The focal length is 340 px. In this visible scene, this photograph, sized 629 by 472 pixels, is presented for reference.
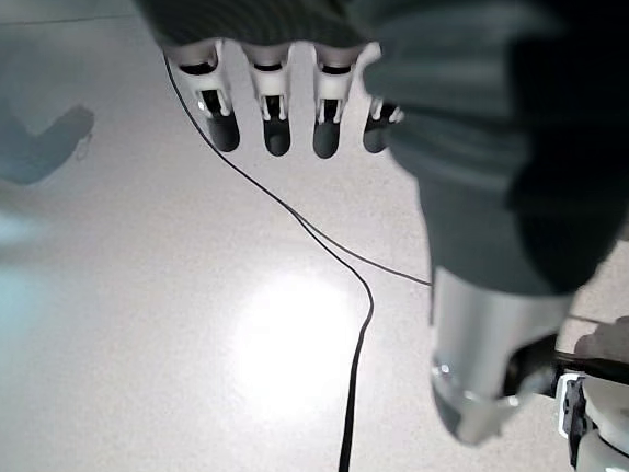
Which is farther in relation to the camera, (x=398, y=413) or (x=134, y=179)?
(x=134, y=179)

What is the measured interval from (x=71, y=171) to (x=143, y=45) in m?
0.379

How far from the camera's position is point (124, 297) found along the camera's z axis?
0.723 metres

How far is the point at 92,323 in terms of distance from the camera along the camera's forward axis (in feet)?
2.380

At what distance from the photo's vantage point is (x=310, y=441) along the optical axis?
1.795 ft

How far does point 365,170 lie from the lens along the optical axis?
0.667 m

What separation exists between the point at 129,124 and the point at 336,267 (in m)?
0.650

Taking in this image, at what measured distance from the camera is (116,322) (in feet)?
2.329

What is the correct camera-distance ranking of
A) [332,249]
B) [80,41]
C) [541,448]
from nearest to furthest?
1. [541,448]
2. [332,249]
3. [80,41]

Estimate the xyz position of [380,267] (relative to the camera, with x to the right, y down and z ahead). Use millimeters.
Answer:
(118, 56, 603)

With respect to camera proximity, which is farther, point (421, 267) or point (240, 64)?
point (240, 64)

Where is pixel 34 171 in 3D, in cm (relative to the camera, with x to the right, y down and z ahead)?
(-76.0, -17.3, 90.9)

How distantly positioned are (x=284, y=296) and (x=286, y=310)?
0.028 metres

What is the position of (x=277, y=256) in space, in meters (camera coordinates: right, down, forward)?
(-0.073, 0.040, 0.660)

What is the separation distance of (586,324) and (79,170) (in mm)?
1104

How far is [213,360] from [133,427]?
215mm

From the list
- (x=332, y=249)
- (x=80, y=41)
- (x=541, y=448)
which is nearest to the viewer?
(x=541, y=448)

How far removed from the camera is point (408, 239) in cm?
60.6

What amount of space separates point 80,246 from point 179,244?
0.277 meters

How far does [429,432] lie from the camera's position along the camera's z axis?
50.9 centimetres

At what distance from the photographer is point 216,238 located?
0.706 meters

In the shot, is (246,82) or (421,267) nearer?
(421,267)

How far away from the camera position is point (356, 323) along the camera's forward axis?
0.584m
